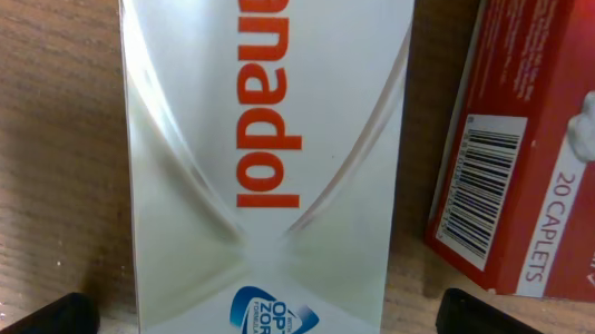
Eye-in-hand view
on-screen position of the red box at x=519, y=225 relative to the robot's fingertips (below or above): above
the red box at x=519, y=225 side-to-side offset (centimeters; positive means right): 5.1
